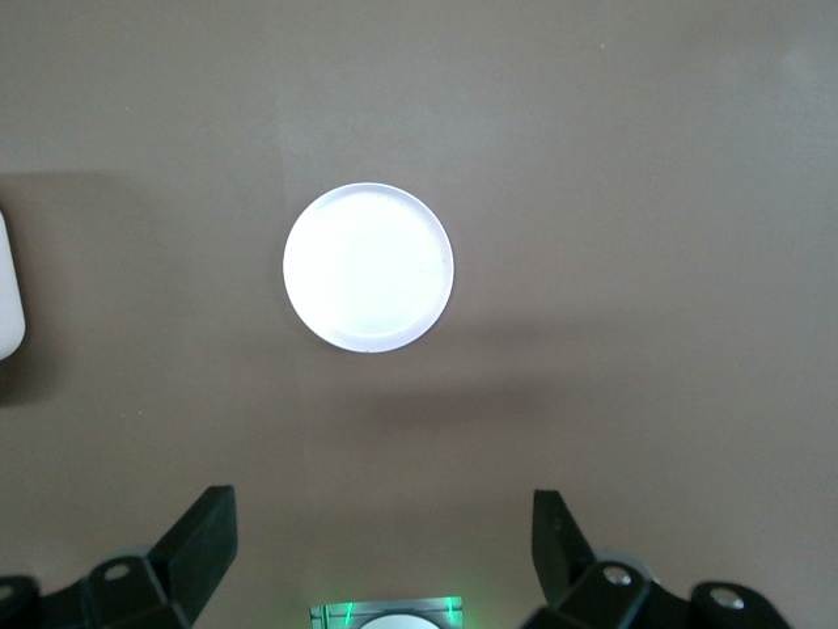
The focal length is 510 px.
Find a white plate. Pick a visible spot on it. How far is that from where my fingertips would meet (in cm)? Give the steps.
Where the fingertips would meet: at (388, 501), depth ≈ 16.4 cm
White plate: at (368, 265), depth ≈ 56.9 cm
Ahead = object depth − fingertip depth = 56.9 − 16.4 = 40.5 cm
Right of the fingertips ≈ -4.9 cm
Down from the fingertips ≈ -11.7 cm
Total distance = √(ahead² + right² + down²) = √(40.5² + (-4.9)² + (-11.7)²) = 42.4 cm
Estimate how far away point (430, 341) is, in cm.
58.8
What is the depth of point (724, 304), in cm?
58.5
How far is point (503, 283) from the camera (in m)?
0.577
